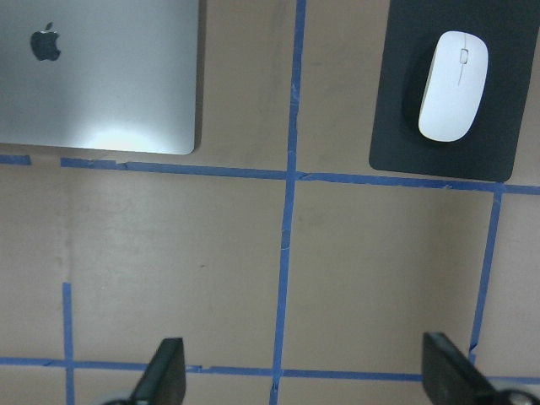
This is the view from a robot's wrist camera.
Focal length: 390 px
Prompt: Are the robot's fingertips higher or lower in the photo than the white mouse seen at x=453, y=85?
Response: lower

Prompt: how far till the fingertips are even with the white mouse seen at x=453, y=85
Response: about 25.8 cm

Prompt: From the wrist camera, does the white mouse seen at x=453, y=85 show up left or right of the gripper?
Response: right

